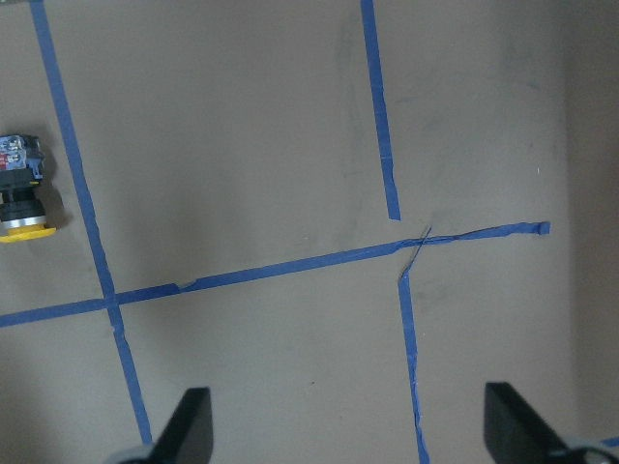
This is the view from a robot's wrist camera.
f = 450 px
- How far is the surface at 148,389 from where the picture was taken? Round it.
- Approximately 38 cm.
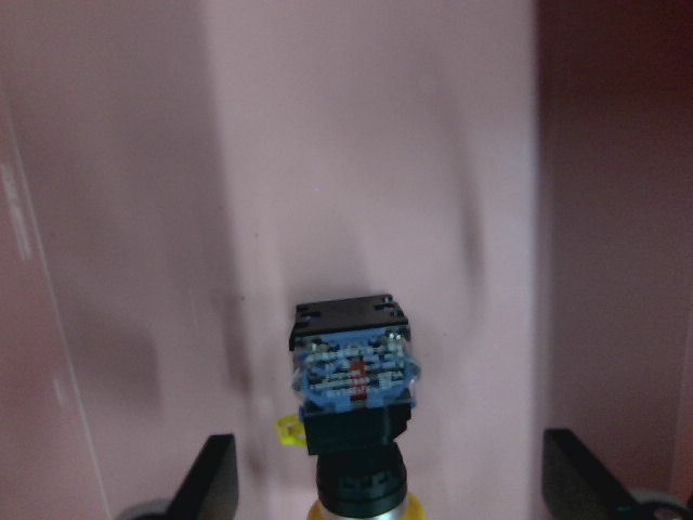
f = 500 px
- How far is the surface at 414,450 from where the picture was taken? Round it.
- Approximately 18 cm.
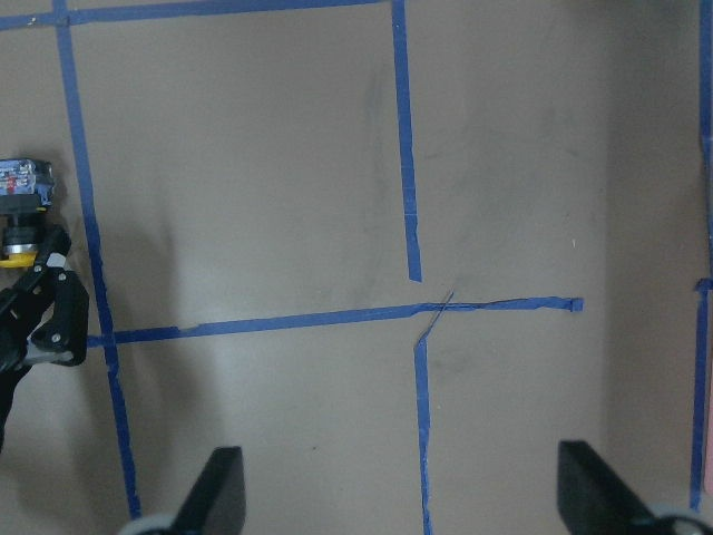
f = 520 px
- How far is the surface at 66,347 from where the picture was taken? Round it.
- Approximately 31 cm.
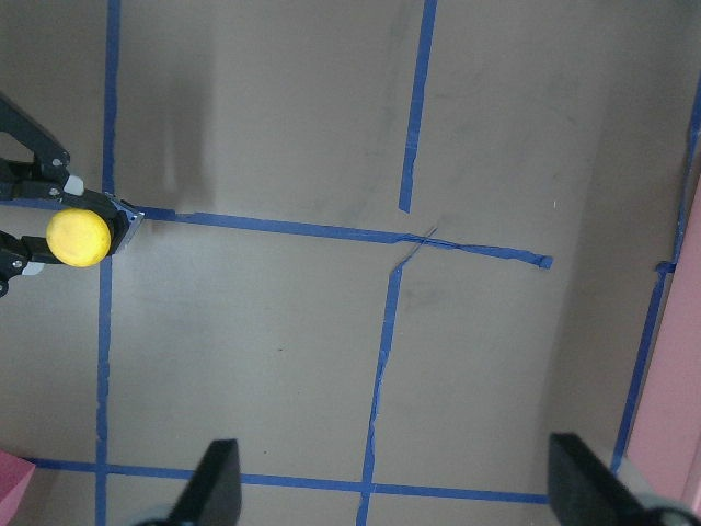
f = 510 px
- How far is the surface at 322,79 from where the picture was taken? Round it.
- Approximately 40 cm.
